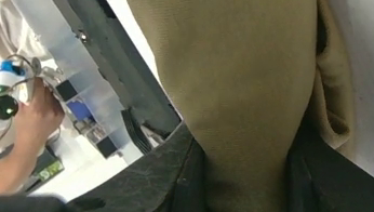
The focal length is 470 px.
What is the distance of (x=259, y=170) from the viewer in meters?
0.10

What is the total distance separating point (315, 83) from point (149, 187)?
4.3cm

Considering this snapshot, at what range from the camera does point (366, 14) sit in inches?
3.54

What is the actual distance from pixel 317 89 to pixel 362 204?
38 mm

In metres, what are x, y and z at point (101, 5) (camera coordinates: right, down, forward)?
(-0.052, -0.062, 0.296)

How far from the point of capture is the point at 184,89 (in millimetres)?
100

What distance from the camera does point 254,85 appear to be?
0.09 m

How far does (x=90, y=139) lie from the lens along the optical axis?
0.90 meters

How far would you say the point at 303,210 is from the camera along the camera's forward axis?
8.4 centimetres

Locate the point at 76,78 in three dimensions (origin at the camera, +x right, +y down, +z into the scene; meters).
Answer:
(-0.150, -0.040, 0.676)

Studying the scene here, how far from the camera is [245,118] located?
97 millimetres

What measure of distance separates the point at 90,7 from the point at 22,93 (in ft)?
2.41

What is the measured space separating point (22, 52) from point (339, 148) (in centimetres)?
108.9

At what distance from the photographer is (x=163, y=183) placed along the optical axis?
0.09 meters

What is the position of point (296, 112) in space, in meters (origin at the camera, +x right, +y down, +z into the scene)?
(0.023, 0.001, 0.098)

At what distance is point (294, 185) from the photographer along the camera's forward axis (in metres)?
0.10

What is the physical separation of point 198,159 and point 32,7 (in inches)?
21.57

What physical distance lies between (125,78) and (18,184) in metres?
0.79
